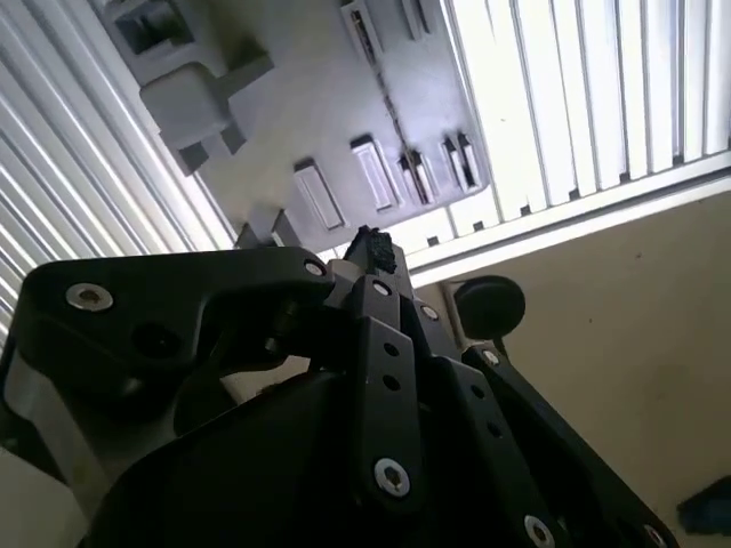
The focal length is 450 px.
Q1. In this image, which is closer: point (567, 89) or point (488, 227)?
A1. point (567, 89)

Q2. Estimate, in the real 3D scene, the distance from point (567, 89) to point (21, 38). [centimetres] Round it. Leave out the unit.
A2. 38

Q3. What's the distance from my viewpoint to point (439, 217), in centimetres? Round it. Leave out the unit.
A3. 38

